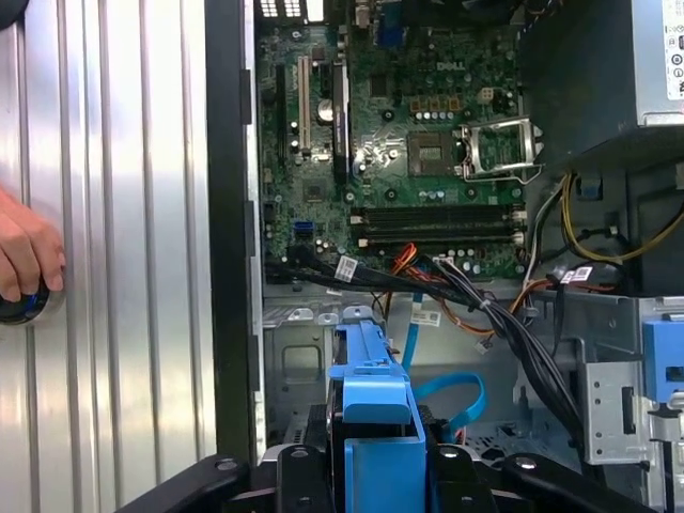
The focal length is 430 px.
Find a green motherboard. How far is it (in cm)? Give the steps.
Pixel: (361, 117)
Opposite edges: (391, 45), (391, 260)
Size in the image = 260 - 45 = 215 px
True size ~ 20.5 cm
Distance from the camera = focal length * true size / size in the image = 430 * 20.5 / 215 = 41.0 cm
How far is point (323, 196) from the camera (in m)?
0.40
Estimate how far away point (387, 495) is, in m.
0.11
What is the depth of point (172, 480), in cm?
9.9
